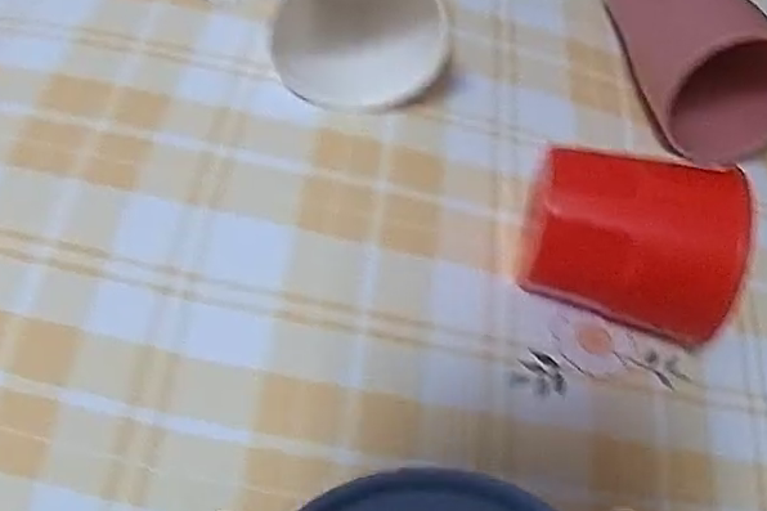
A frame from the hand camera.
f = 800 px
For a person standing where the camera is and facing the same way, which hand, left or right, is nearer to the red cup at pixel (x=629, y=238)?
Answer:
right
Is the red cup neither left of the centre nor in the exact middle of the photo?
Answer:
yes
